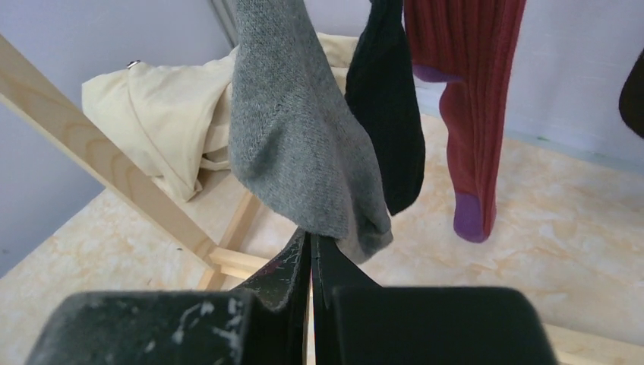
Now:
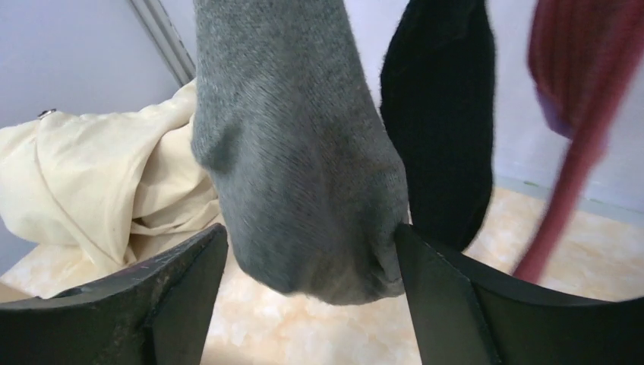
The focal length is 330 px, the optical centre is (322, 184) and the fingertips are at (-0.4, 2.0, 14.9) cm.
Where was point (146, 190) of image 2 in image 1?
[213, 129]
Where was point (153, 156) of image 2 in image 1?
[220, 101]
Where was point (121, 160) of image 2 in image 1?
[196, 103]
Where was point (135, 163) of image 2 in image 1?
[207, 106]
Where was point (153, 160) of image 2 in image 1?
[219, 105]
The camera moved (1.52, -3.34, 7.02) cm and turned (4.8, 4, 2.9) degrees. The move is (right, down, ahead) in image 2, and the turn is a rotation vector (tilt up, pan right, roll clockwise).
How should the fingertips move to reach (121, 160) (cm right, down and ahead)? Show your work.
Same point in image 1: (196, 103)
Lens distortion: small
Without the rotation = (196, 103) rotated by (-4.8, -4, -2.9) degrees = (168, 137)
Parallax in x = 168 − 121 = 47 px
Pixels from centre = 168 − 322 = -154 px
Depth = (focal length × move right − pixels from centre × move ahead) ÷ parallax = (330 × 1.52 − (-154) × 7.02) ÷ 47 = (501.6 − (-1081.08)) ÷ 47 = 1582.68 ÷ 47 = 33.7 cm
Right of the camera ≈ -20.8 cm
Down from the camera ≈ -2.5 cm
From the fingertips = (right, down, depth) − fingertips = (-20.8, -2.5, 33.7) − (-0.4, 2.0, 14.9) = (-20.4, -4.5, 18.8) cm
Between the fingers? no
